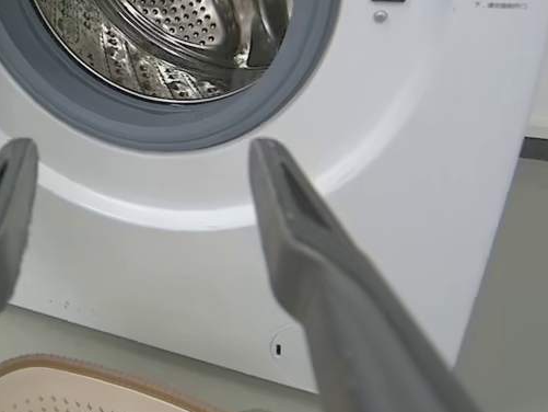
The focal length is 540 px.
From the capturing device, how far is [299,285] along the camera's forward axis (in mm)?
94

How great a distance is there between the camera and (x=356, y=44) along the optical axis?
1.373 ft

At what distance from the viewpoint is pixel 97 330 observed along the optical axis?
0.691 meters

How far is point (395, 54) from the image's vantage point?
415mm

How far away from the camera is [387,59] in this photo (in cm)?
41.9

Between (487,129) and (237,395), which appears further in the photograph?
(237,395)

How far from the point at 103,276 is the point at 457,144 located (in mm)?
400

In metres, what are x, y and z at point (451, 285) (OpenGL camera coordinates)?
(0.144, -0.064, -0.522)

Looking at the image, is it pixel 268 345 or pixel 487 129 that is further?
pixel 268 345

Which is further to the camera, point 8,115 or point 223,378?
point 223,378

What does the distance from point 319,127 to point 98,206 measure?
0.248 m

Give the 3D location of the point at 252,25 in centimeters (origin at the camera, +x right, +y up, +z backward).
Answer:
(-3.1, 26.8, -80.0)

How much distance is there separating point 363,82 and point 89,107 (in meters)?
0.261

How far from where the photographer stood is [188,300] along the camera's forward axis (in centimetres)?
61.2

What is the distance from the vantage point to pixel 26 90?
1.641ft

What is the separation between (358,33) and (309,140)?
0.331ft

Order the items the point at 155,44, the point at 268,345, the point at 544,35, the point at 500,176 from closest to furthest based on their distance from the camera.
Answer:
1. the point at 544,35
2. the point at 500,176
3. the point at 268,345
4. the point at 155,44

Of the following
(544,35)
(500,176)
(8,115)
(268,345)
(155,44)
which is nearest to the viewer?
(544,35)

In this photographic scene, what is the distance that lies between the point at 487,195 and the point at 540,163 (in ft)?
2.306

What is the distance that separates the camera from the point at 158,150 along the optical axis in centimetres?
51.2

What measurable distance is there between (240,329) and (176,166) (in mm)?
206

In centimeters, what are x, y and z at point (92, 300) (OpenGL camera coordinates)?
(-22.2, -11.9, -65.6)

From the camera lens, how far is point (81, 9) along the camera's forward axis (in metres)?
0.747
